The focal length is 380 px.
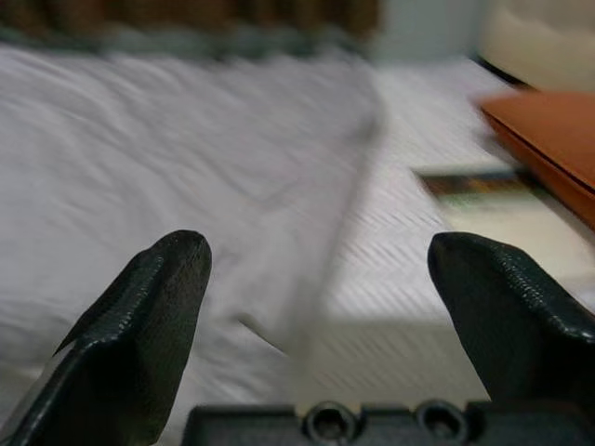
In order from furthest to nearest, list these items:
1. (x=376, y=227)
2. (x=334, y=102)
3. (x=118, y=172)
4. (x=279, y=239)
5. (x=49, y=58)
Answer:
(x=49, y=58)
(x=334, y=102)
(x=118, y=172)
(x=376, y=227)
(x=279, y=239)

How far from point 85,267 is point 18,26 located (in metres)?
0.899

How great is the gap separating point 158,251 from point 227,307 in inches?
11.64

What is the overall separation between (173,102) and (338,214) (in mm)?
563

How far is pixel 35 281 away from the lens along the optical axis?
1.387 feet

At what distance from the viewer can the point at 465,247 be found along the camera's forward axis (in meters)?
0.086

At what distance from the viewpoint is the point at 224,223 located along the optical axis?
1.612ft

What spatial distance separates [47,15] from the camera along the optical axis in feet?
3.206

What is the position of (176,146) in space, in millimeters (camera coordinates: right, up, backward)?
(-223, 134, -687)

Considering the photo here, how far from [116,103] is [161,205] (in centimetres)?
44.1

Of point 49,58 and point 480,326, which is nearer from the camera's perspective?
point 480,326

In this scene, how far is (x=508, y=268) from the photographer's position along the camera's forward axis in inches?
2.84

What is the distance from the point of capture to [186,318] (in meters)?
0.084

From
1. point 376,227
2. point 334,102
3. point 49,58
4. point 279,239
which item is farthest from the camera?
point 49,58

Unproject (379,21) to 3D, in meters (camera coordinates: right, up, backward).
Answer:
(0.218, 0.523, -0.984)

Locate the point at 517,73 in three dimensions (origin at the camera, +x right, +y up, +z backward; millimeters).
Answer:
(562, 372, -950)

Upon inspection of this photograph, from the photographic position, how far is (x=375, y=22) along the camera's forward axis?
3.208 ft

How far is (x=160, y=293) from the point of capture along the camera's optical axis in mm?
69

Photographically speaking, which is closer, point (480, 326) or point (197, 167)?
point (480, 326)

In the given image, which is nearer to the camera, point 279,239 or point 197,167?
point 279,239

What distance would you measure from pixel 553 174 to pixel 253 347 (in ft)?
1.598

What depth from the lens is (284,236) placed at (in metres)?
0.430

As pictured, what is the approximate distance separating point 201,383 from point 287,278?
127mm
